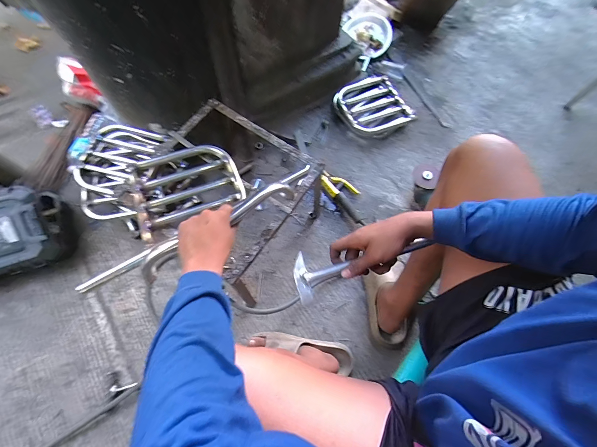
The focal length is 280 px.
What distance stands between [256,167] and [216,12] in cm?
46.9

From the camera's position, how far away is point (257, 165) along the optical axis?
1.046 m

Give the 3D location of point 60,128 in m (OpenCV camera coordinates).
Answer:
(-0.922, -0.370, 1.097)

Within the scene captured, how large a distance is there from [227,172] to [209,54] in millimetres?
334

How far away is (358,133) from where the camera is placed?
1.068 meters

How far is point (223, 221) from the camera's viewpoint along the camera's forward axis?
46.1cm

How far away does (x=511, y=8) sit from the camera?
1425mm

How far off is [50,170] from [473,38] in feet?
6.115

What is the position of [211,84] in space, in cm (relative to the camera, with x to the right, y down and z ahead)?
(-25.4, -40.7, 82.6)

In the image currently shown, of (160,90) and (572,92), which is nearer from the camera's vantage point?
(160,90)

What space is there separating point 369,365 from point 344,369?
0.282 feet

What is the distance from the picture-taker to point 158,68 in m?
0.748

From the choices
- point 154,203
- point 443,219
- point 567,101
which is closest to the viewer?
point 443,219

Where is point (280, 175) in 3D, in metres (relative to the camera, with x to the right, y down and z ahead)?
(-0.065, -0.175, 1.033)

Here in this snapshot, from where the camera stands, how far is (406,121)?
1.058m

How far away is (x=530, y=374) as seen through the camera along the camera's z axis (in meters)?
0.245

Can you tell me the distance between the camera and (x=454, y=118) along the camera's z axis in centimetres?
113.8

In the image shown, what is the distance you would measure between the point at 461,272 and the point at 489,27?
1.465 metres

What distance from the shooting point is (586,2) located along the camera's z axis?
4.752 feet

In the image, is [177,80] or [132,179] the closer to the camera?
[132,179]

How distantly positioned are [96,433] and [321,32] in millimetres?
1357

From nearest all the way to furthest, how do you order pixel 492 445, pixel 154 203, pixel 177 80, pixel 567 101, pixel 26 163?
pixel 492 445, pixel 154 203, pixel 177 80, pixel 26 163, pixel 567 101
